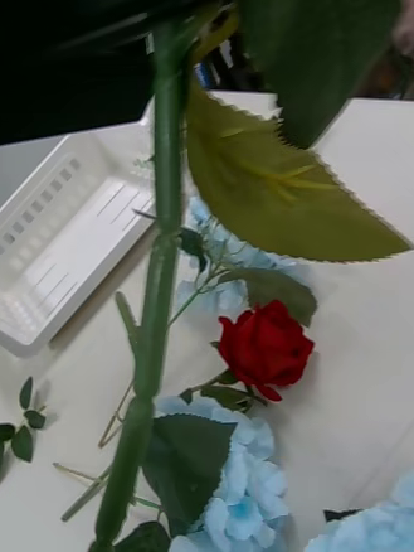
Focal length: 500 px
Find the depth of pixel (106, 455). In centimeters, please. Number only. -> 52
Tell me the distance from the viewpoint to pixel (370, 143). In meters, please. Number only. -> 0.58
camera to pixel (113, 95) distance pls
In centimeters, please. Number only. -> 14
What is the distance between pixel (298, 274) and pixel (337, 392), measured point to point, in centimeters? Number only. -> 15
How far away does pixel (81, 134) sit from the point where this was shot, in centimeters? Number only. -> 89
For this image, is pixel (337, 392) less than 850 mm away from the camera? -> Yes.
